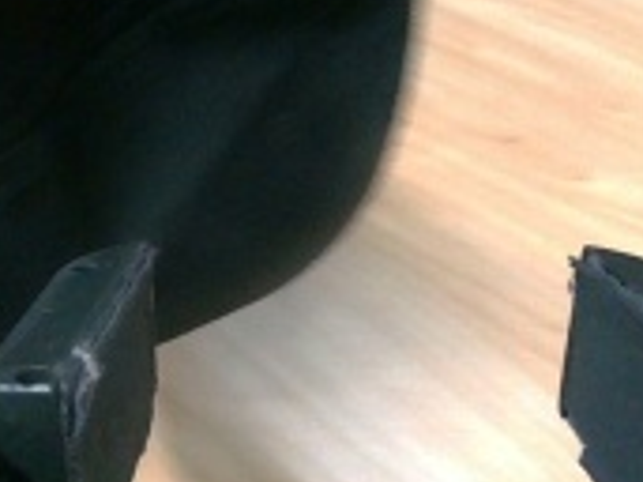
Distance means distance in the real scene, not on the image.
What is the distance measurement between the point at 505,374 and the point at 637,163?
0.524 feet

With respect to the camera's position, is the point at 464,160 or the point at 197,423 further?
the point at 464,160

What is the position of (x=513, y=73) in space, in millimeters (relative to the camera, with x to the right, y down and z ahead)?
(112, -98, 491)

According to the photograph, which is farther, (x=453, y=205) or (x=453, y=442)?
(x=453, y=205)

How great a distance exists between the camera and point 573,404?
10.8 cm

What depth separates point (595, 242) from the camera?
389mm

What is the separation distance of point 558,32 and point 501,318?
24.5cm

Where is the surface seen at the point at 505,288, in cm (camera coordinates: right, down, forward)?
(8.1, 2.1, 36.8)

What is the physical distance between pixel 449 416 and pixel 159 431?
113 mm

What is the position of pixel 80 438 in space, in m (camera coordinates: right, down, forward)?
(-0.021, 0.017, 0.070)

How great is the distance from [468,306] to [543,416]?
6.1 cm

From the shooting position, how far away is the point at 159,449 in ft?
1.01

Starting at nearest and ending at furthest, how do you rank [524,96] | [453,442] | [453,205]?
[453,442], [453,205], [524,96]

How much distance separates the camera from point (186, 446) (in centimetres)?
31.0

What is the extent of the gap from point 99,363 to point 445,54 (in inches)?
18.14

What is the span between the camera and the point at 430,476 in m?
0.30

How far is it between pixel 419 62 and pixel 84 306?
44.3 cm

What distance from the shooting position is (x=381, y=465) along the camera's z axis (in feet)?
1.00

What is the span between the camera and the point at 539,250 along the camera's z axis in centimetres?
38.4

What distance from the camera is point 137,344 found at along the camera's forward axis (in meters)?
0.09

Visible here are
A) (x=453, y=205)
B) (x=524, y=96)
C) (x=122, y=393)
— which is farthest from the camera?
(x=524, y=96)

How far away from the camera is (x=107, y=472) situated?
7.8 centimetres
